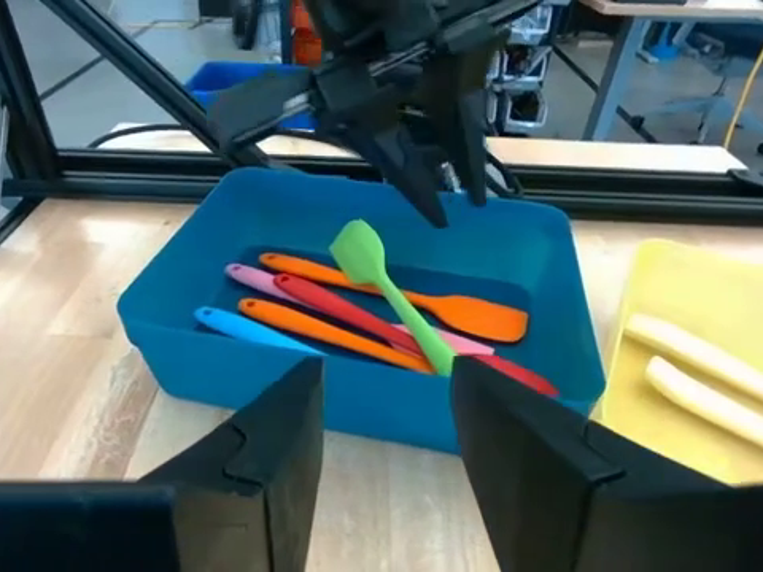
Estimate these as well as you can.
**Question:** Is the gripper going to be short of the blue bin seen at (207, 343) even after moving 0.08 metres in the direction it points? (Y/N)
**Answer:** Y

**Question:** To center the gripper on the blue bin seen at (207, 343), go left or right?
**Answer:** left

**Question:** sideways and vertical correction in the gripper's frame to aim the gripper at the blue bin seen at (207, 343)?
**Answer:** 0.078 metres left and 0.065 metres down

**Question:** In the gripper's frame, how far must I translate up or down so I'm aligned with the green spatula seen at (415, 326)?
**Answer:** 0.085 metres down

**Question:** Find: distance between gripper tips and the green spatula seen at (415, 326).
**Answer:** 0.229 metres

